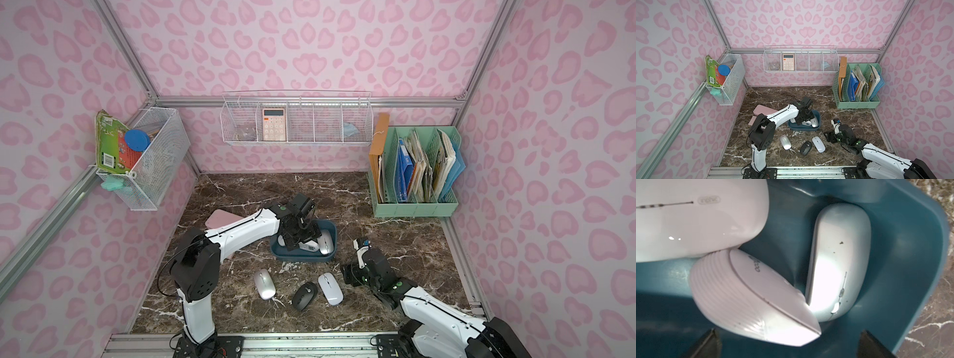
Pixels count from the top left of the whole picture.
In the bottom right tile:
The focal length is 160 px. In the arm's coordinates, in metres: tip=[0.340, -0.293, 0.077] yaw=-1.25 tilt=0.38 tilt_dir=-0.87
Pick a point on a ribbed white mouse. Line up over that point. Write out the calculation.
Ribbed white mouse: at (748, 297)
Spot straight below the gripper: (786, 334)
Gap right in the image ~ -0.018 m
Gap up in the image ~ 0.024 m
Image right, in the arm's axes = (cos(yaw), sin(yaw)) = (cos(-1.25), sin(-1.25)) = (0.315, -0.949)
Image up, in the arm's axes = (-sin(yaw), cos(yaw)) = (0.949, 0.315)
Move = gap right * image right + gap up * image up = -0.018 * (0.315, -0.949) + 0.024 * (0.949, 0.315) = (0.017, 0.025) m
Target = tip + move = (0.340, -0.293) + (0.017, 0.025) = (0.357, -0.268) m
Length of the move = sqrt(0.017**2 + 0.025**2) = 0.030 m
Already lined up (within 0.02 m)? 0.030 >= 0.02, so no
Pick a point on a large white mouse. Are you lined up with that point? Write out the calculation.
Large white mouse: at (661, 201)
Spot straight below the gripper: (786, 334)
Gap right in the image ~ -0.055 m
Gap up in the image ~ 0.072 m
Image right, in the arm's axes = (cos(yaw), sin(yaw)) = (cos(-1.25), sin(-1.25)) = (0.315, -0.949)
Image up, in the arm's axes = (-sin(yaw), cos(yaw)) = (0.949, 0.315)
Move = gap right * image right + gap up * image up = -0.055 * (0.315, -0.949) + 0.072 * (0.949, 0.315) = (0.051, 0.075) m
Target = tip + move = (0.340, -0.293) + (0.051, 0.075) = (0.391, -0.218) m
Length of the move = sqrt(0.051**2 + 0.075**2) = 0.091 m
Lined up (within 0.02 m)? 0.091 >= 0.02, so no
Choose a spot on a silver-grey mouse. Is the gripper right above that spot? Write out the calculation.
Silver-grey mouse: at (839, 256)
Spot straight below the gripper: (786, 334)
Gap right in the image ~ 0.058 m
Gap up in the image ~ 0.026 m
Image right, in the arm's axes = (cos(yaw), sin(yaw)) = (cos(-1.25), sin(-1.25)) = (0.315, -0.949)
Image up, in the arm's axes = (-sin(yaw), cos(yaw)) = (0.949, 0.315)
Move = gap right * image right + gap up * image up = 0.058 * (0.315, -0.949) + 0.026 * (0.949, 0.315) = (0.043, -0.047) m
Target = tip + move = (0.340, -0.293) + (0.043, -0.047) = (0.383, -0.340) m
Length of the move = sqrt(0.043**2 + (-0.047)**2) = 0.064 m
Lined up (within 0.02 m)? 0.064 >= 0.02, so no
